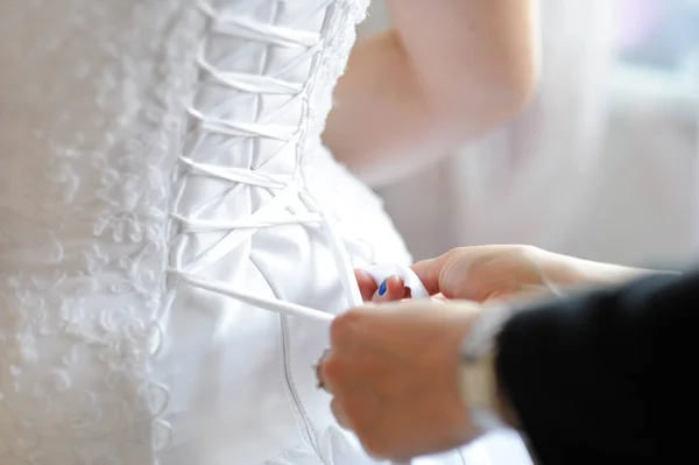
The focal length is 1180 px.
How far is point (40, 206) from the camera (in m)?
0.635
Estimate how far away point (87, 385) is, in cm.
63.9
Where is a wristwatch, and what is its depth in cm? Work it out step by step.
Pixel: (482, 371)
Edge pixels: (479, 435), (485, 310)
Apparent size = √((485 - 479)² + (435 - 310)²) = 125 px
Physical size ≈ 5.8 cm
Distance = focal length × physical size / apparent size = 1180 × 5.8 / 125 = 54.8 cm
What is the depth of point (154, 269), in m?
0.650
